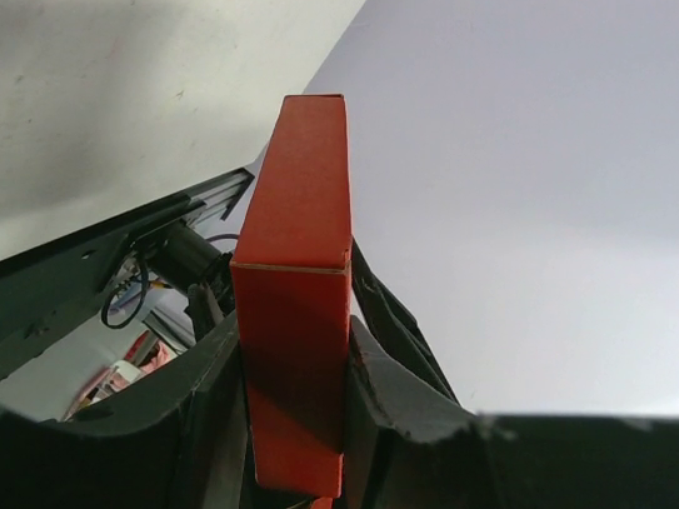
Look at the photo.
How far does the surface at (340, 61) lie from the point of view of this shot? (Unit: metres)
0.745 m
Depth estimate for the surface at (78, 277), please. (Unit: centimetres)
36.6 cm
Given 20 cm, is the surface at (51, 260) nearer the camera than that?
no
